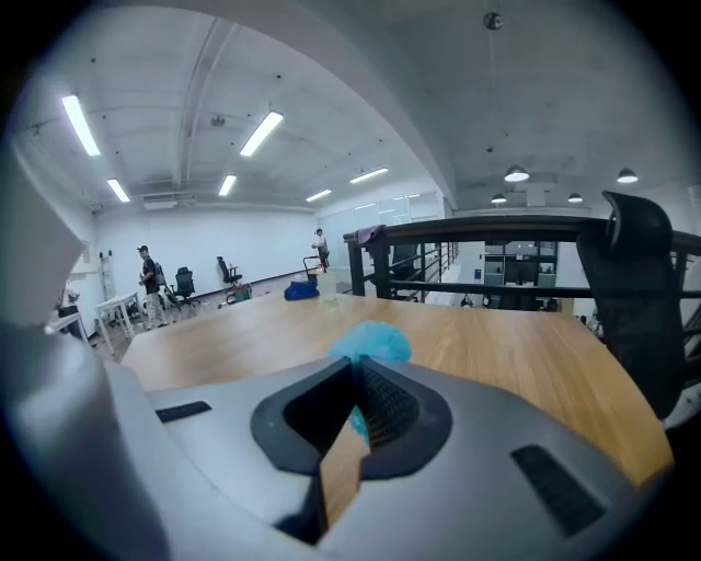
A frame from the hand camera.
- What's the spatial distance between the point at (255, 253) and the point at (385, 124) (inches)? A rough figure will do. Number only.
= 235
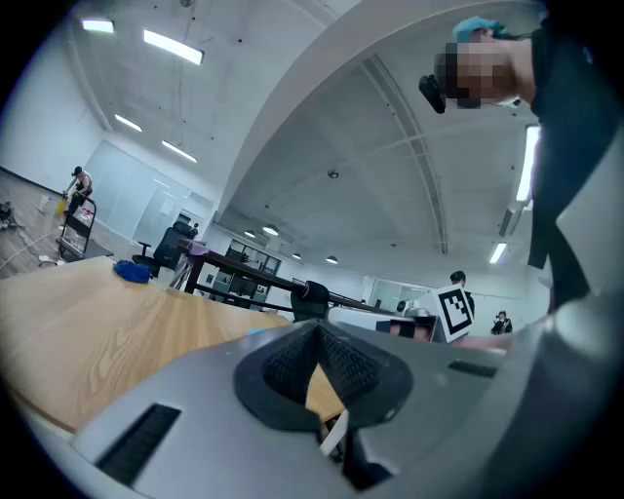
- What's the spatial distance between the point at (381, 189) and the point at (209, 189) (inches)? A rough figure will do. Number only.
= 232
